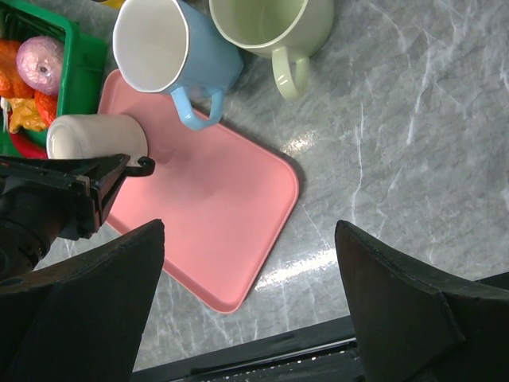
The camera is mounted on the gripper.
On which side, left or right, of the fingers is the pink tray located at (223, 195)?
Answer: left
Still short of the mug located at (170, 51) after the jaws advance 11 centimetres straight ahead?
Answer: yes
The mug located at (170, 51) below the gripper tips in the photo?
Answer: no
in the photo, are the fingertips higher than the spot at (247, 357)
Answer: yes
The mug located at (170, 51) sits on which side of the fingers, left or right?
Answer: left
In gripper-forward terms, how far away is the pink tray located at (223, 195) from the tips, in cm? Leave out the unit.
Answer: 15.7
